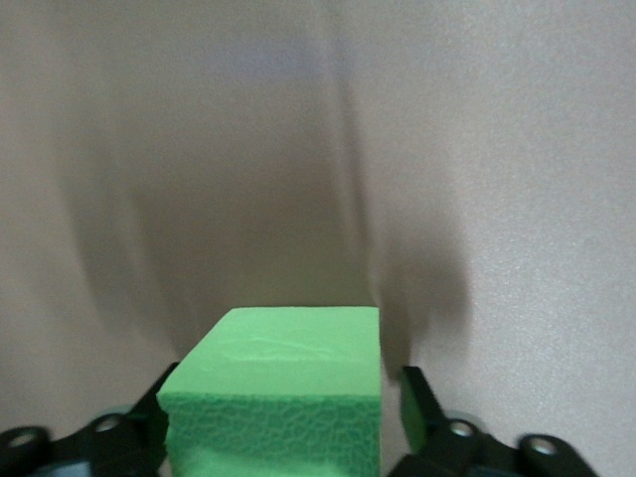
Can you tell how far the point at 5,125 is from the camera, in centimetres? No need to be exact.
16 cm
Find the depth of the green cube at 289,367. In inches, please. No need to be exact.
4 in
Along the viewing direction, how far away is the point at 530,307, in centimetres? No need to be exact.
14 cm
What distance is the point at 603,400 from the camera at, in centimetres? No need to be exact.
14 cm
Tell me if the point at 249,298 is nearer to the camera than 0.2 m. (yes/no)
Yes
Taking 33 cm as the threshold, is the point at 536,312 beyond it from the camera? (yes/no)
No
